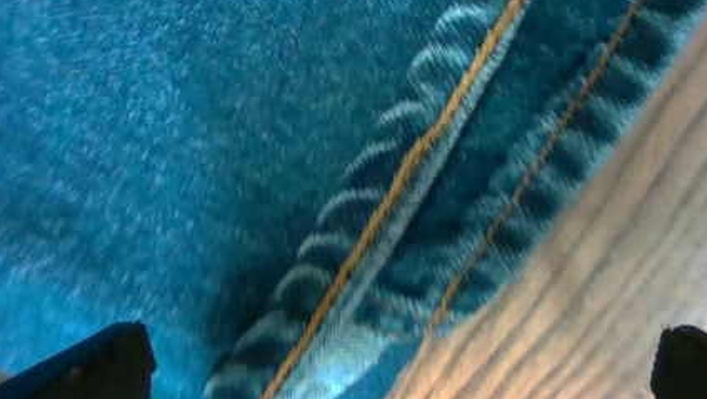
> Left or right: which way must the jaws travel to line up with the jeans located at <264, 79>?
My answer: left.
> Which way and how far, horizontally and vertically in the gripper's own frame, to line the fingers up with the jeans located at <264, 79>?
Shift 1.1 in to the left and 1.5 in up.
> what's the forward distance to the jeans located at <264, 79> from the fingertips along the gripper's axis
Approx. 1.5 in.
